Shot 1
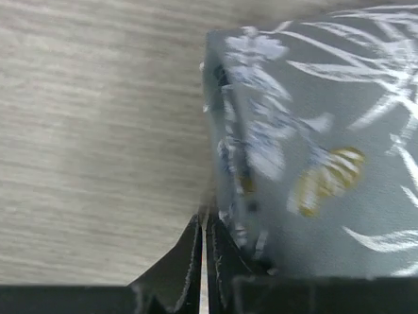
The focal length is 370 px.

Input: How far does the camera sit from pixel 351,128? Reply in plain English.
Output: The distance from the camera to pixel 351,128 comes out to 80 millimeters.
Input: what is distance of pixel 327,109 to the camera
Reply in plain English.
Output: In this image, the depth of pixel 327,109 is roughly 82 millimeters.
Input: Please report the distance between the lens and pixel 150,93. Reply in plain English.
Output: From where the picture was taken, pixel 150,93 is about 138 millimeters away.
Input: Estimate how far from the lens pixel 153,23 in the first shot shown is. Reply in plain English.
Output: Measured from the camera, pixel 153,23 in the first shot shown is 132 millimeters away.
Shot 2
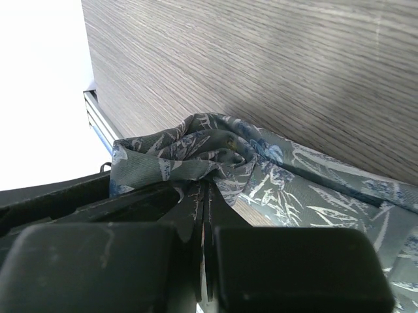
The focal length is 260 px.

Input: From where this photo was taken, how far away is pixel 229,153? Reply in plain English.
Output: The depth of pixel 229,153 is 148 millimeters.
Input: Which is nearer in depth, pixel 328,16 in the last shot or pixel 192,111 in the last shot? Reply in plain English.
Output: Of pixel 192,111 in the last shot and pixel 328,16 in the last shot, the one nearer the lens is pixel 328,16 in the last shot.
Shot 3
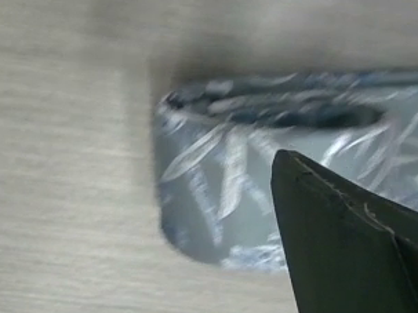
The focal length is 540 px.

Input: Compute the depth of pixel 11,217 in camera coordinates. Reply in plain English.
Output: The depth at pixel 11,217 is 246 millimeters.
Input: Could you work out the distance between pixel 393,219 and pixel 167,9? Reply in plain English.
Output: Taking depth into account, pixel 393,219 and pixel 167,9 are 145 millimeters apart.
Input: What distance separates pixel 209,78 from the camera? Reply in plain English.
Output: The distance between the lens and pixel 209,78 is 233 millimeters.
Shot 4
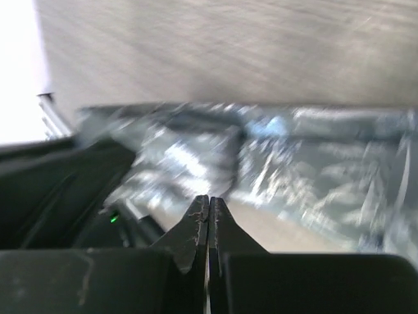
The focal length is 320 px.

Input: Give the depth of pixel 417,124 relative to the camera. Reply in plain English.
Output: The distance from the camera to pixel 417,124 comes out to 103 millimeters.
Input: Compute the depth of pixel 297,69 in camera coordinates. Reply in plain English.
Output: The depth of pixel 297,69 is 140 millimeters.
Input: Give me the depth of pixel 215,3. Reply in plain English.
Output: Measured from the camera, pixel 215,3 is 167 millimeters away.
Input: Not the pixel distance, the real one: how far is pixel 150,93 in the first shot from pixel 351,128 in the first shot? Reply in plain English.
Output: The Euclidean distance from pixel 150,93 in the first shot to pixel 351,128 in the first shot measures 80 millimeters.
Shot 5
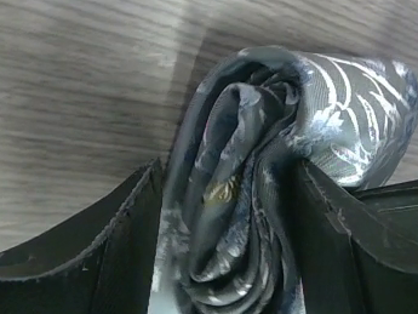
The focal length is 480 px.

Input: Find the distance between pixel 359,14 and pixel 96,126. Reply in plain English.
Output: The real-world distance between pixel 359,14 and pixel 96,126 is approximately 102 millimeters.
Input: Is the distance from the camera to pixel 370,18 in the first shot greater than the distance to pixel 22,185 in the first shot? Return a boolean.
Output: False
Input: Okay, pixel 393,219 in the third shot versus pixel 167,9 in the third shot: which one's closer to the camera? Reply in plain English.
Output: Of pixel 393,219 in the third shot and pixel 167,9 in the third shot, the one in front from the camera's view is pixel 393,219 in the third shot.
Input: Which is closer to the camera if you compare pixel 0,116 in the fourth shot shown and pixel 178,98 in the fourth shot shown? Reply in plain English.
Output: Between pixel 0,116 in the fourth shot shown and pixel 178,98 in the fourth shot shown, the lens is nearest to pixel 178,98 in the fourth shot shown.
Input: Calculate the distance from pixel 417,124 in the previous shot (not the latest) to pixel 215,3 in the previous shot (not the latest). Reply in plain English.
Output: A straight line from pixel 417,124 in the previous shot (not the latest) to pixel 215,3 in the previous shot (not the latest) would be 114 millimeters long.
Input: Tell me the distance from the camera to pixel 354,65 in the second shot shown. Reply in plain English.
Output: Relative to the camera, pixel 354,65 in the second shot shown sits at a depth of 100 millimeters.
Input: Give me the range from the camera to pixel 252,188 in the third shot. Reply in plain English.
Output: Relative to the camera, pixel 252,188 in the third shot sits at a depth of 197 millimeters.
